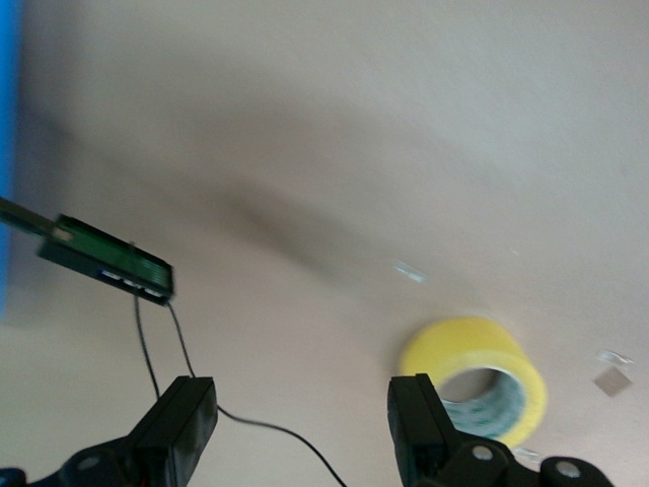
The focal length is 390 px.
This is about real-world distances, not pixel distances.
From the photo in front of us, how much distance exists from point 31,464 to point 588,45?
24.84 inches

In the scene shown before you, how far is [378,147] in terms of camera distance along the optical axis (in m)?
0.287

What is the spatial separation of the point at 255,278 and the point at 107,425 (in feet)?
0.767

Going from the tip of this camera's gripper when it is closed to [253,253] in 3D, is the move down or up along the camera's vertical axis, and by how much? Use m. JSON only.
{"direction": "up", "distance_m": 0.058}

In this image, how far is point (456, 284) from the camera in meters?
0.326

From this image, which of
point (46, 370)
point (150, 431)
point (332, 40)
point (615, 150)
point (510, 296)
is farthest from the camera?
point (46, 370)

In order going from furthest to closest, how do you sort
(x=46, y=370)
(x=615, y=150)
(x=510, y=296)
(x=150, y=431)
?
(x=46, y=370) → (x=510, y=296) → (x=615, y=150) → (x=150, y=431)

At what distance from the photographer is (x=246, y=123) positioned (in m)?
0.284

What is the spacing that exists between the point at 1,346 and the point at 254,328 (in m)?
0.239

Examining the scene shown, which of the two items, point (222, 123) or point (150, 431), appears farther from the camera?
point (222, 123)

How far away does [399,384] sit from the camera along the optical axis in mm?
144

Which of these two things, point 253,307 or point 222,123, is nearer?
point 222,123

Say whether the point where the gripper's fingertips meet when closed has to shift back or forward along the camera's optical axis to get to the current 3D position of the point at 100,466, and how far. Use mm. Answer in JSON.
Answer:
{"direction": "back", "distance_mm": 64}

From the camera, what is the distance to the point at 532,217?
30.3 cm

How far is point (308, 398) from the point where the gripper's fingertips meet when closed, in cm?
22.5

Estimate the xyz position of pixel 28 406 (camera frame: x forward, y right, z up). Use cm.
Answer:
(38.9, -29.8, -15.8)

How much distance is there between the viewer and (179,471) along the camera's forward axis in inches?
4.81

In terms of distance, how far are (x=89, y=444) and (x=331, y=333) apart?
11.35 inches

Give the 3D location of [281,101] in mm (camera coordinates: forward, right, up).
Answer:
(277, -33, 103)

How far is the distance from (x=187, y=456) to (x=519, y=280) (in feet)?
0.937

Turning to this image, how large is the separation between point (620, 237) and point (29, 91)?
45.5 cm

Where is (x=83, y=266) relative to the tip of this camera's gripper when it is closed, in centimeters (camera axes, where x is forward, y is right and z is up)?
(3.4, -11.4, 5.3)

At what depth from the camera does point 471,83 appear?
10.59 inches

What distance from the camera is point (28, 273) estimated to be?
0.333 m

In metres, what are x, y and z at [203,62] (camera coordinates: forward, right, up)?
(0.269, -0.086, 0.128)

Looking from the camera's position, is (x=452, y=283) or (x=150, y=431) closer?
(x=150, y=431)

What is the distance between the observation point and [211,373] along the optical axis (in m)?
0.367
